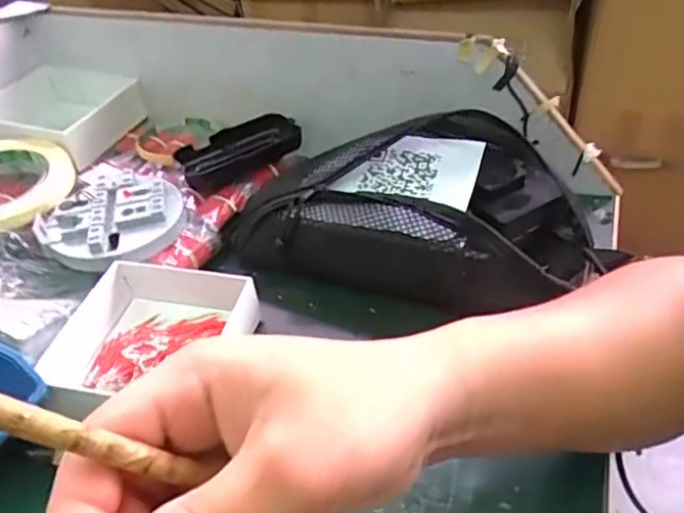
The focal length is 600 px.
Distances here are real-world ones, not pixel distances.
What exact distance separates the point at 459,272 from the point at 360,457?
0.825ft

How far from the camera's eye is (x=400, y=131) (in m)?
0.483

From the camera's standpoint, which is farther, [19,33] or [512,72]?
[19,33]

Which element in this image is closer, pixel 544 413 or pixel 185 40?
pixel 544 413

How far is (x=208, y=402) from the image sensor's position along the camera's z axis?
0.196 metres

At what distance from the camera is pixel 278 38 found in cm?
53.5

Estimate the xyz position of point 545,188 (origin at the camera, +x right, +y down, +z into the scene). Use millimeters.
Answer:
(158, -53, 456)

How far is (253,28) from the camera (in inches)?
21.53

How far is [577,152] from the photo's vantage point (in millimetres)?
495

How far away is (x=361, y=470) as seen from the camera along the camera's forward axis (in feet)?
0.607

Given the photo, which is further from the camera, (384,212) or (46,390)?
(384,212)

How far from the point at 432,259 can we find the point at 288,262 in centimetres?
11.3

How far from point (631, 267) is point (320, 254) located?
0.721 feet

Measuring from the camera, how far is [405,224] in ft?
1.379

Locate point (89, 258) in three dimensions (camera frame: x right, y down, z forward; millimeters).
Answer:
(-185, 1, 456)

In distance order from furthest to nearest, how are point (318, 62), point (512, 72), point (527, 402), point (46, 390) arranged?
point (318, 62) → point (512, 72) → point (46, 390) → point (527, 402)

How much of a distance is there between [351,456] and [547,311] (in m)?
0.148

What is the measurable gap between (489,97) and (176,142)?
0.983ft

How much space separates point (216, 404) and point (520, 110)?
1.282 feet

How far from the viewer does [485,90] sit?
489 mm

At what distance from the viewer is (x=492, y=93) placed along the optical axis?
1.603 feet

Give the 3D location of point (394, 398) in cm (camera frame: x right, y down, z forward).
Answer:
(1.8, 4.9, 20.7)

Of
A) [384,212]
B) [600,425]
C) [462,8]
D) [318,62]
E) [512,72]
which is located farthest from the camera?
[462,8]
